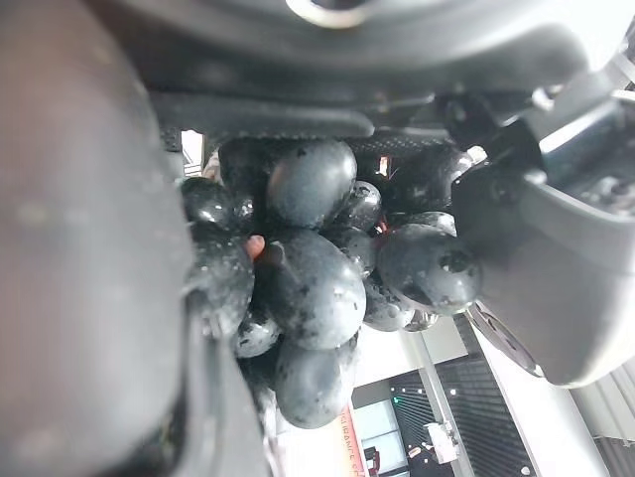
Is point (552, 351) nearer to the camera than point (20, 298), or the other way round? Point (20, 298)
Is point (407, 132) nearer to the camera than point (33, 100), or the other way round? Point (33, 100)
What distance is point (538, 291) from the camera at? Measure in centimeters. 6.2 cm
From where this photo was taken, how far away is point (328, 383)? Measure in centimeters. 7.8 cm
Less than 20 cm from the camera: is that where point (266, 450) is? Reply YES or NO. YES
